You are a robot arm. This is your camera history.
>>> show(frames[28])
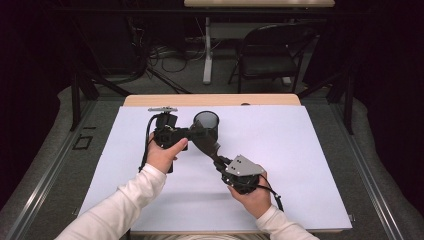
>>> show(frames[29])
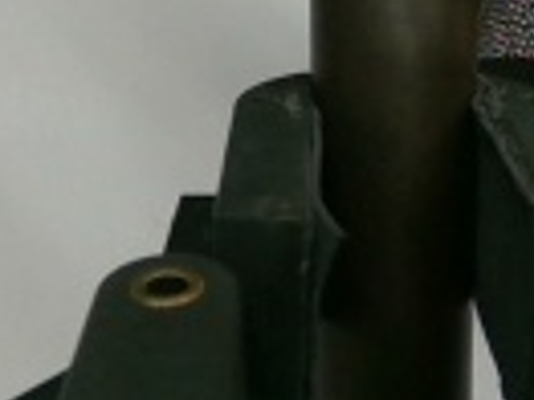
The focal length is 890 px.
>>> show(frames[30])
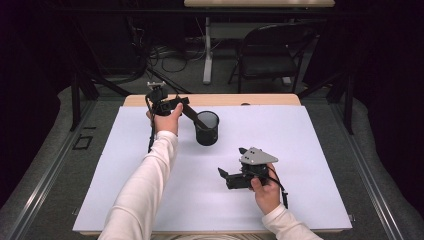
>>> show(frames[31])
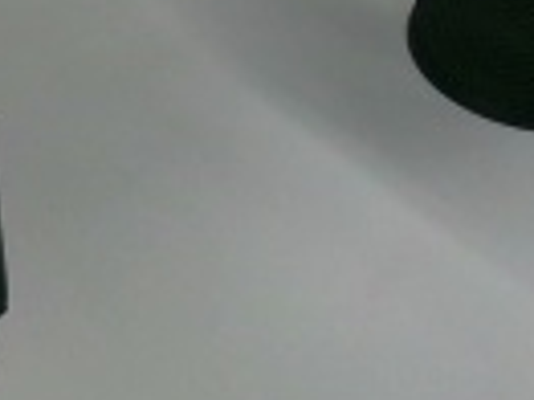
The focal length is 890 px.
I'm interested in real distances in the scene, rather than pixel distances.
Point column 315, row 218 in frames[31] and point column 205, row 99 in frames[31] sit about 5.7 centimetres from each other.
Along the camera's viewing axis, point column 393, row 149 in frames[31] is 25.9 centimetres out.
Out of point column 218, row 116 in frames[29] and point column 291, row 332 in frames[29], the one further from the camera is point column 218, row 116 in frames[29].
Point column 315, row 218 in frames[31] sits 24.1 centimetres from the camera.
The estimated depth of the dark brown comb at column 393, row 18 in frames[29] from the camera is 9.4 centimetres.
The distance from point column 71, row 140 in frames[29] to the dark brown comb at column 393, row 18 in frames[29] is 18.2 centimetres.
